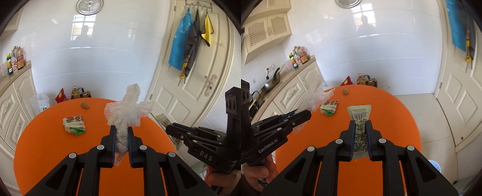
the white bag at (39, 103) depth value - 60.8cm
est. distance point (152, 162) to the white bag at (39, 103) - 92.4cm
point (63, 61) observed depth - 73.2cm
point (152, 162) camera distance - 5.3cm
